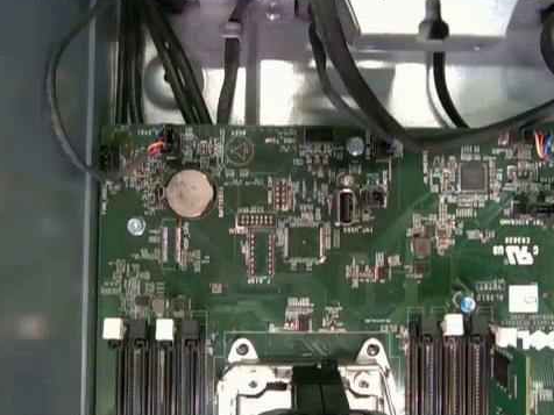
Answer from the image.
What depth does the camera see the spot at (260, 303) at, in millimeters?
In this image, the depth of the spot at (260, 303) is roughly 200 mm.
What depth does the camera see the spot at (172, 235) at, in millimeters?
In this image, the depth of the spot at (172, 235) is roughly 201 mm.
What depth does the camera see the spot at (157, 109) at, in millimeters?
In this image, the depth of the spot at (157, 109) is roughly 218 mm.
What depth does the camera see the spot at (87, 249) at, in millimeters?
In this image, the depth of the spot at (87, 249) is roughly 195 mm.
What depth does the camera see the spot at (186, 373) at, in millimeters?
In this image, the depth of the spot at (186, 373) is roughly 198 mm.
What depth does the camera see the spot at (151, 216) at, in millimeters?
In this image, the depth of the spot at (151, 216) is roughly 201 mm.
